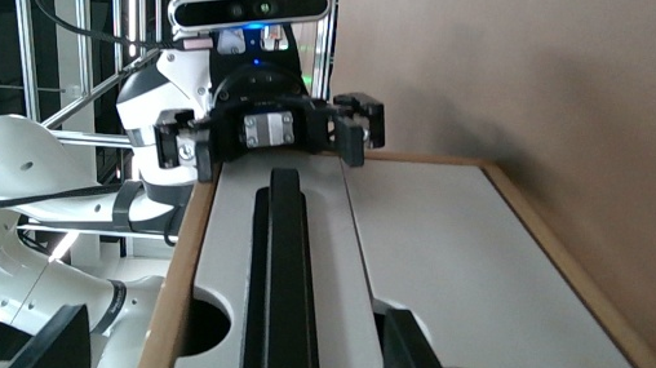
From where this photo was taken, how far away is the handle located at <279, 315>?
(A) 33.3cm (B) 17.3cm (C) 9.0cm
(B) 17.3cm
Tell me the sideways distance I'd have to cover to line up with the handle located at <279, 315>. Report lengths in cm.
right by 1.3cm
